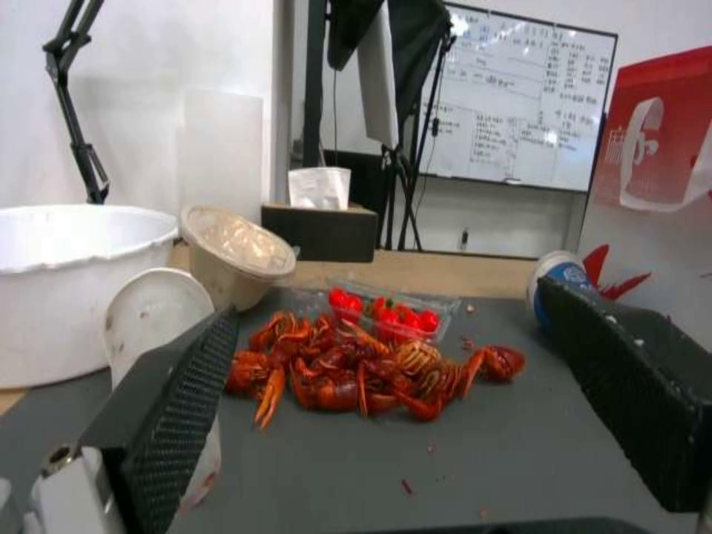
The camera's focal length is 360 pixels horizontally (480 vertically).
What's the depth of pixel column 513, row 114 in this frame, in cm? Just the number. 261
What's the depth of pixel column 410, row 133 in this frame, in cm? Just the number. 224
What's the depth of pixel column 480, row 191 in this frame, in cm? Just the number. 296
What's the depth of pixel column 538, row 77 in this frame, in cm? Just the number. 258
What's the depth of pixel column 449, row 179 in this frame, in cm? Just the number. 267
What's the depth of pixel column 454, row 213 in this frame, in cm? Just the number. 297
